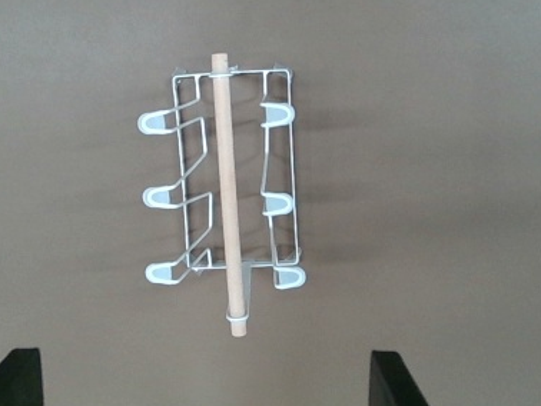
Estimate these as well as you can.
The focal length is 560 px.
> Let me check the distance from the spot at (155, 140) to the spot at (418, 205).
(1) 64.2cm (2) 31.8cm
2
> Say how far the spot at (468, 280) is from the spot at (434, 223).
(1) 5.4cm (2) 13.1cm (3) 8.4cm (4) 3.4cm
3
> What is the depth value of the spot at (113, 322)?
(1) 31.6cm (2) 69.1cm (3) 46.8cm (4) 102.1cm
2
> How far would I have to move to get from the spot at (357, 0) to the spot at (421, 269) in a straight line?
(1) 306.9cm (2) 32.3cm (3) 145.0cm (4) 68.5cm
2
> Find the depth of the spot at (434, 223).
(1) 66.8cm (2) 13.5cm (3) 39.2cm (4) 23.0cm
1
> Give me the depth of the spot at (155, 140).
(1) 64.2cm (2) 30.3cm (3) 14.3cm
1
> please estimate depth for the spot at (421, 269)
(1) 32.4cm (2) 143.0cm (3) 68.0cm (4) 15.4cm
3
